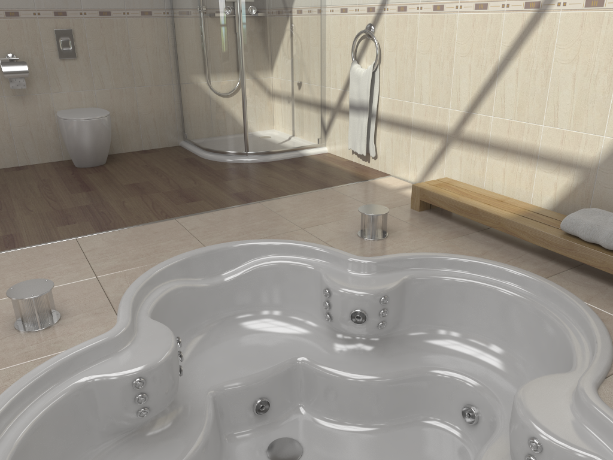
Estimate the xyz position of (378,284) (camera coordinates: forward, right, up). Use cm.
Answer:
(223, 30, -23)

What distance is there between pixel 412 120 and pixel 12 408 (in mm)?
2626

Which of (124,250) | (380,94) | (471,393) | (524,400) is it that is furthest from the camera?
(380,94)

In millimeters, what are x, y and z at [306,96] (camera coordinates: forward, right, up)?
(3979, -2, 998)

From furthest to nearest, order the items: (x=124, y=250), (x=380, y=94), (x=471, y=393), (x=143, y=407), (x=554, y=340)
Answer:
(x=380, y=94), (x=124, y=250), (x=471, y=393), (x=554, y=340), (x=143, y=407)

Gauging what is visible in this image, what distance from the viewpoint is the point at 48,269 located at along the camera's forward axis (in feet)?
7.49

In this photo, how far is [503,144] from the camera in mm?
2757

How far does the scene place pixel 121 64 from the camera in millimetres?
4049

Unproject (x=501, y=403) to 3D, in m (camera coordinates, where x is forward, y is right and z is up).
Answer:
(2.04, 0.75, -0.67)

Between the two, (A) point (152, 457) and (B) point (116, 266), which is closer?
(A) point (152, 457)

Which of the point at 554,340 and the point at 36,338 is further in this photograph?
the point at 554,340

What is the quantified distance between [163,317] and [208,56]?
224 cm

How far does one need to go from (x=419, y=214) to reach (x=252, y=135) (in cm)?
156

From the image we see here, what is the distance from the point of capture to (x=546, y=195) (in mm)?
2595

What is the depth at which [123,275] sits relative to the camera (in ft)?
7.29

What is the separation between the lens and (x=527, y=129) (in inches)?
103

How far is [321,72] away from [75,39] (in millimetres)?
1798

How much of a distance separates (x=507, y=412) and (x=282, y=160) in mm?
2498

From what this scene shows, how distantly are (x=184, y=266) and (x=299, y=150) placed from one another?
197 cm

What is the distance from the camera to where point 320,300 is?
242 centimetres

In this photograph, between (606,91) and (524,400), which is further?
(606,91)

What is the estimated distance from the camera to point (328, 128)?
13.5 ft

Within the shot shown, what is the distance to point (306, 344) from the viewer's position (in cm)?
242
